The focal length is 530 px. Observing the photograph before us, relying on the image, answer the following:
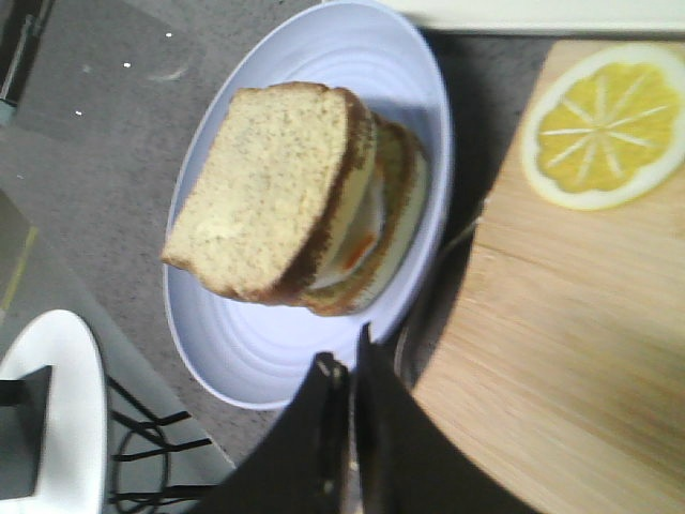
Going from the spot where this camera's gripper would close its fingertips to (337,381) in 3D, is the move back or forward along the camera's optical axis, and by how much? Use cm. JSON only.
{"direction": "back", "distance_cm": 2.0}

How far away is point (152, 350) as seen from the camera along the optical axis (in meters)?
0.399

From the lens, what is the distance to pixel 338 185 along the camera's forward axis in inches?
8.37

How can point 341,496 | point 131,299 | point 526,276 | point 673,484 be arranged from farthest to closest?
point 131,299 → point 526,276 → point 673,484 → point 341,496

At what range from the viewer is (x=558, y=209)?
7.52 inches

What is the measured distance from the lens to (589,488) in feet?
0.549

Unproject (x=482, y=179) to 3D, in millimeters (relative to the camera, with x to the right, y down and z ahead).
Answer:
(64, -29, 236)

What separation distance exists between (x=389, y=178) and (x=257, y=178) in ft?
0.206

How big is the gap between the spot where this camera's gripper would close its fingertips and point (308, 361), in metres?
0.170

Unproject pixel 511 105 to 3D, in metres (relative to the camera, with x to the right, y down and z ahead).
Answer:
(0.075, -0.061, 0.232)

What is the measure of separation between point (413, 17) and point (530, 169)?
0.122m

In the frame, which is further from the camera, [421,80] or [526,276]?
[421,80]

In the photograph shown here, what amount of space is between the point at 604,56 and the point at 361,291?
0.135 meters

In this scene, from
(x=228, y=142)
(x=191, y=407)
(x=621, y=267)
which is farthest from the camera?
(x=191, y=407)

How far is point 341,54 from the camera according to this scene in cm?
29.6

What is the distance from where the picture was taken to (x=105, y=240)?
497 millimetres

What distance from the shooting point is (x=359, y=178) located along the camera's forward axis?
0.217 meters

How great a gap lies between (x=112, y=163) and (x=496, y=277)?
1.443 feet

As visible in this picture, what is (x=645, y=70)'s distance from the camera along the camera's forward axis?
176mm

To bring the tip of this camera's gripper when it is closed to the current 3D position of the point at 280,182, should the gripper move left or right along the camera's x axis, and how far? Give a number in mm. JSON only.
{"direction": "left", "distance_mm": 29}

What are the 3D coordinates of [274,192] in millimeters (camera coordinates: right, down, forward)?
(-29, -24, 237)

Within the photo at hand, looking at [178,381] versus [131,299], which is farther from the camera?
[131,299]

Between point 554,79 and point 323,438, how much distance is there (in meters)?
0.175

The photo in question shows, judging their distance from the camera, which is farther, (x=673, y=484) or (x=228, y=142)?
(x=228, y=142)

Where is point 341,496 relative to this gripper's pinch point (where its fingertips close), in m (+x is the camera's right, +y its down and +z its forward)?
(-0.003, 0.010, -0.027)

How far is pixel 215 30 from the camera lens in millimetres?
437
